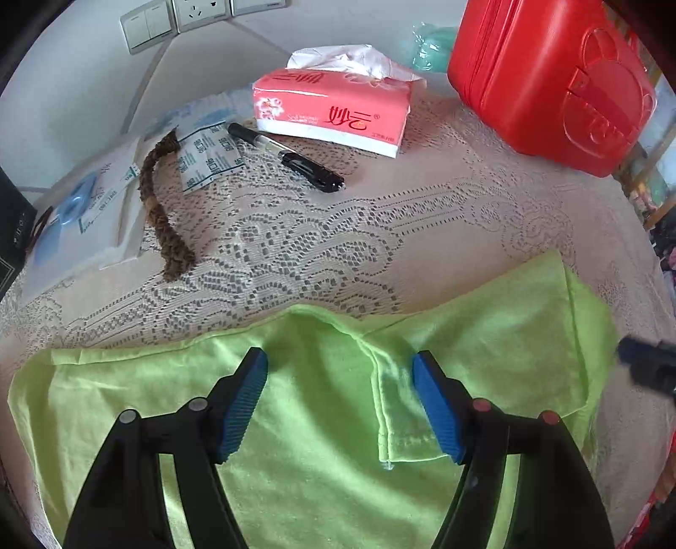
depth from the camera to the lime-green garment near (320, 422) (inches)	4.4
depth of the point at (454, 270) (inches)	6.0
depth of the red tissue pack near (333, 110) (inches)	6.0
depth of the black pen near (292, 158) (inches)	6.7
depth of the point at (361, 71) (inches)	5.8
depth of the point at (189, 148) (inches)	7.1
